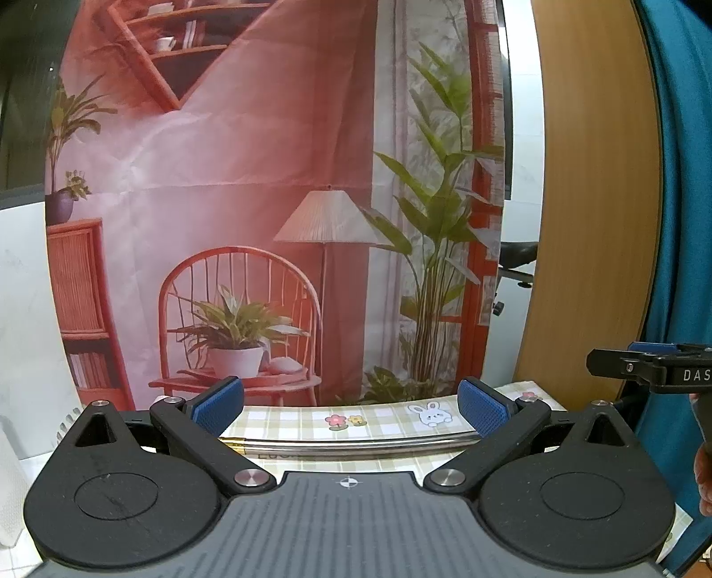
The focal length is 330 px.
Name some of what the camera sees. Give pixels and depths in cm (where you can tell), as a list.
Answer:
- checked cloth [383,418]: 63.8 cm
- teal curtain [685,222]
- wooden panel [592,200]: 57.8 cm
- metal rail [356,445]: 52.1 cm

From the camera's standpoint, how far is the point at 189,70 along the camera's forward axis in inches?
22.30

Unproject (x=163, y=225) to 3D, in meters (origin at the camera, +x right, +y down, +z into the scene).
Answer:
(-0.425, -0.171, 0.660)

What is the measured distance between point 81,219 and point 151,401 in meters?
0.520

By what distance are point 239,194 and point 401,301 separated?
0.473 metres

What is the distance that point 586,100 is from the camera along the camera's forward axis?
1.692 ft

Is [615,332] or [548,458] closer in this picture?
[548,458]

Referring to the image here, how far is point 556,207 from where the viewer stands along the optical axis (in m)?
0.650

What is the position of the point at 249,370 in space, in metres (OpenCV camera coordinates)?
(-0.252, 0.179, 0.804)

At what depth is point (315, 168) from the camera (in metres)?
0.700

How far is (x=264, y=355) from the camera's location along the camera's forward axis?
802 mm

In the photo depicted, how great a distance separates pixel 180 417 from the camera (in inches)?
3.19

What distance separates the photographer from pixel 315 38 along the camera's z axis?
60.3 cm

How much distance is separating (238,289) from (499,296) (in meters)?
0.915

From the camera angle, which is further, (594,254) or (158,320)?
(158,320)

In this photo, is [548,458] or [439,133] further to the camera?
[439,133]

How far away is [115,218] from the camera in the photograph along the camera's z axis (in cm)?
62.4

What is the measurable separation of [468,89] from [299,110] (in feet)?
1.495
